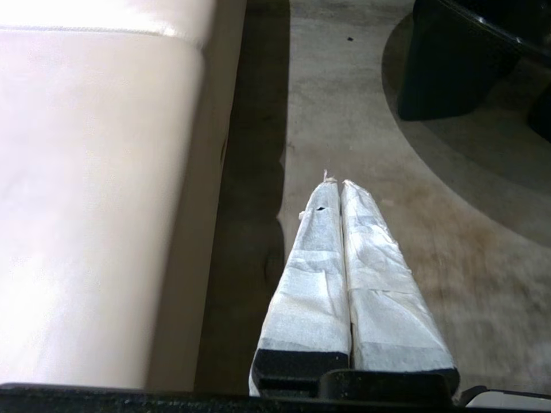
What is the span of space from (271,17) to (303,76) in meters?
0.288

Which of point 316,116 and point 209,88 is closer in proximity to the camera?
point 209,88

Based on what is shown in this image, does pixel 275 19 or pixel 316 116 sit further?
pixel 275 19

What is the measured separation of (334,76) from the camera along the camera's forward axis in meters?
1.039

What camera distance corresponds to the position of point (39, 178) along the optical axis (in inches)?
13.20

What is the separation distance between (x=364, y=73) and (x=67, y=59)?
0.806 m

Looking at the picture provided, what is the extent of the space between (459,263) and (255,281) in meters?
0.420

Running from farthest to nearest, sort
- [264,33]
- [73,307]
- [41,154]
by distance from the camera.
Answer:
[264,33], [41,154], [73,307]

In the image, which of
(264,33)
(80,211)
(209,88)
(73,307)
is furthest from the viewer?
(264,33)

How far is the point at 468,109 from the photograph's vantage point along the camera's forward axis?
97.5cm

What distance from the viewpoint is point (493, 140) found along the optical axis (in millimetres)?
930

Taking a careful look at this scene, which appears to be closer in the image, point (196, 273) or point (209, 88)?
point (196, 273)

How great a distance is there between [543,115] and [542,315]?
53.7 centimetres

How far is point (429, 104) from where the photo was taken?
3.066 ft

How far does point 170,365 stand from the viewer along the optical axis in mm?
339

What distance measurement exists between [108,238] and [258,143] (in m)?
0.659

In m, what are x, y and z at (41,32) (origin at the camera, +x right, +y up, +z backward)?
(-0.276, 0.206, -0.464)

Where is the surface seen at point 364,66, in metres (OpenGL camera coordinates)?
(0.257, 0.402, -1.056)

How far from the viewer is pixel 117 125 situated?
0.374 m

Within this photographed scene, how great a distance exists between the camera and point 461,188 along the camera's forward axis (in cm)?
84.2

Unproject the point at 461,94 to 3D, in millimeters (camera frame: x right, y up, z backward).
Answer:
(474, 284, -913)

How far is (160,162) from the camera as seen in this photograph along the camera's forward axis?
35.5 centimetres

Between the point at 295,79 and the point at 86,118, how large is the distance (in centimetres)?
76.7
